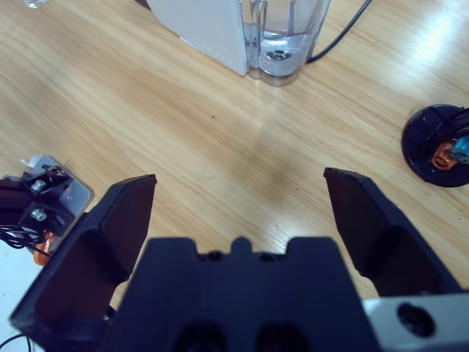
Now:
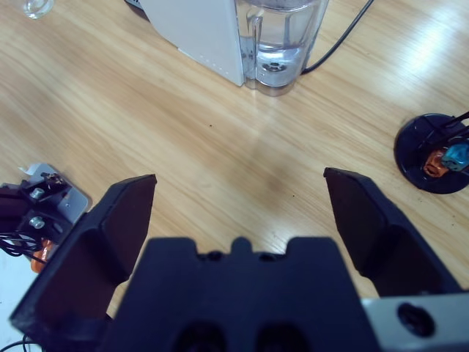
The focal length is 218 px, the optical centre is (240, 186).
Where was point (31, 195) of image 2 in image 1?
[33, 187]
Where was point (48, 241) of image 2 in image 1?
[51, 233]
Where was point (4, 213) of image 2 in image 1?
[6, 205]
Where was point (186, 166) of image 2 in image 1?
[188, 158]
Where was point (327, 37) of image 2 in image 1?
[333, 24]
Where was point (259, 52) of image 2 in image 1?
[263, 39]
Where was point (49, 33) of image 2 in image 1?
[49, 23]
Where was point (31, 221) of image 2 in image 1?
[33, 213]
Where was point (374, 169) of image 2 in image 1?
[381, 162]
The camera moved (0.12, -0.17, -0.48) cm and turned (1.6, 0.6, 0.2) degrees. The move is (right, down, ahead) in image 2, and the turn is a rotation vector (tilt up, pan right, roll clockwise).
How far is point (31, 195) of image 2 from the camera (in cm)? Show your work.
In image 1: (33, 187)
Lens distortion: small
With the camera's turn undone = (33, 187) rotated by (-1.6, -0.6, -0.2) degrees = (29, 194)
Parallax in x = 29 - 31 = -2 px, too small to triangulate
Estimated depth ≈ 29.4 cm
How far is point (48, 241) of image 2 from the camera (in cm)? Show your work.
In image 1: (51, 233)
Lens distortion: small
With the camera's turn undone = (51, 233) rotated by (-1.6, -0.6, -0.2) degrees = (46, 241)
Parallax in x = 46 - 48 = -2 px, too small to triangulate
Estimated depth ≈ 30.7 cm
